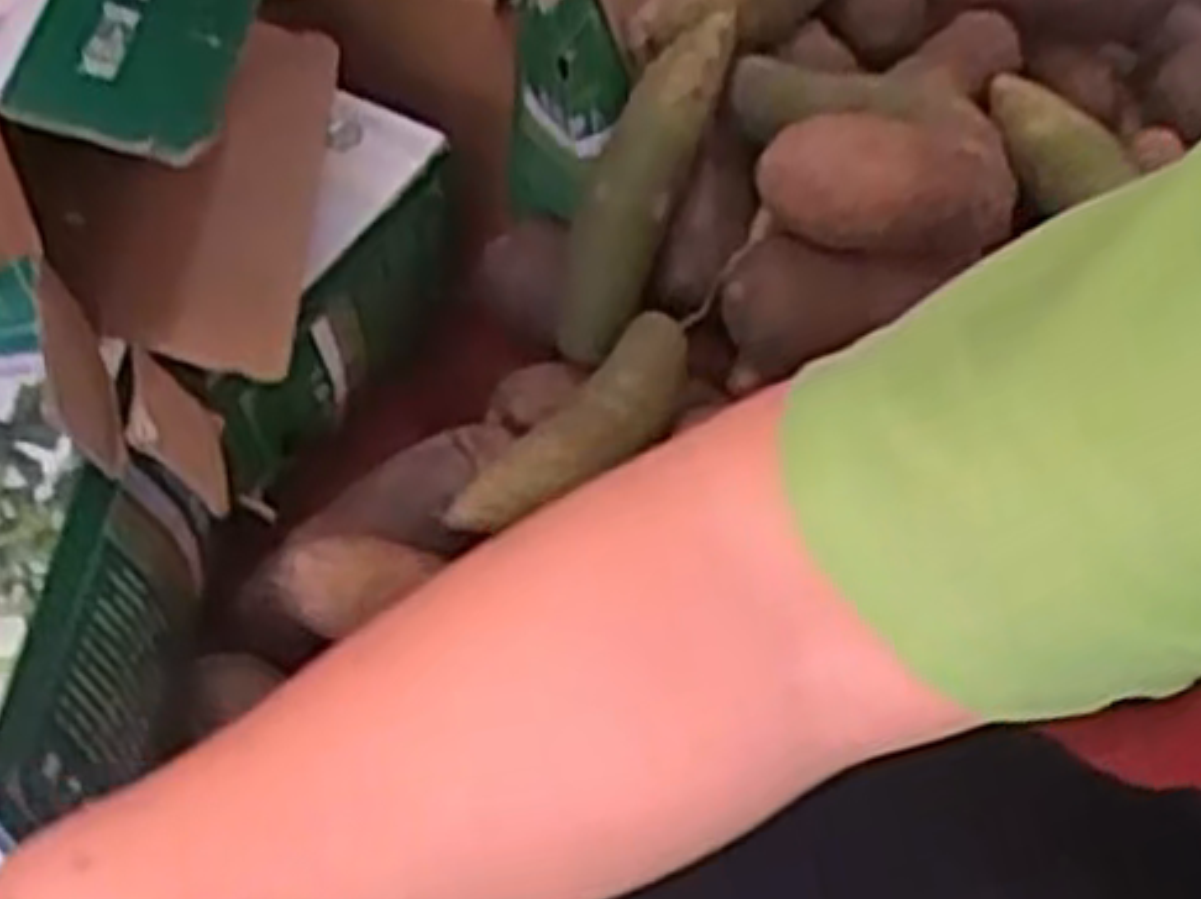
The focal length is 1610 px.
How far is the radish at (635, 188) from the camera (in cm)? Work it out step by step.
Edges: (706, 14), (570, 362)
Actual size: about 23.1 cm
Size in the image = sqrt((706 - 570)^2 + (362 - 14)^2) = 374 px
Depth = focal length * actual size / size in the image = 1610 * 23.1 / 374 = 99.4 cm
